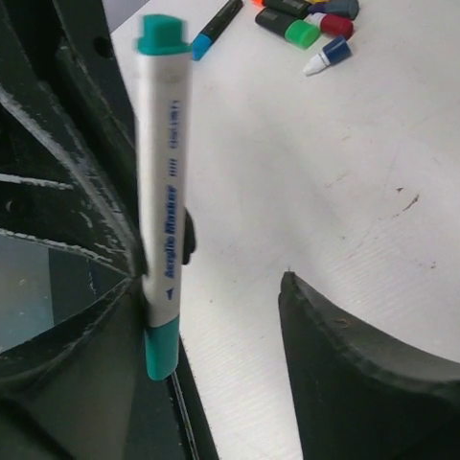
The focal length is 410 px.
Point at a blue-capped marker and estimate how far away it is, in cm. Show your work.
Location: (335, 52)
Edge pixels: (305, 66), (347, 44)
Apparent size = sqrt((347 - 305)^2 + (66 - 44)^2) = 47 px
Actual size: about 4.7 cm
Distance from the camera = focal length * actual size / apparent size = 410 * 4.7 / 47 = 41.0 cm
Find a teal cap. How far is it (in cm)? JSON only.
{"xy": [160, 42], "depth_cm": 10.0}
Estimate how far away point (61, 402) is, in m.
0.069
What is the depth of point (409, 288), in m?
0.305
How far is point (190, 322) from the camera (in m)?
0.389
